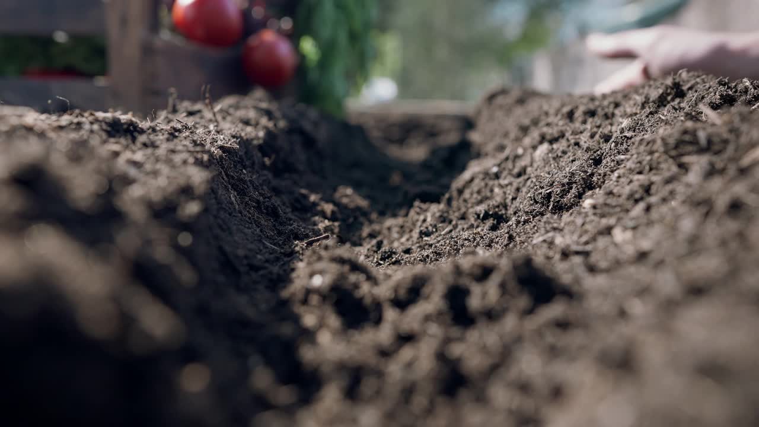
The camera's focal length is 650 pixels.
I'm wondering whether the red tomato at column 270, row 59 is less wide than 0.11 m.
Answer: Yes
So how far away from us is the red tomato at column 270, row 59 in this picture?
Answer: Roughly 69.0 cm from the viewpoint.
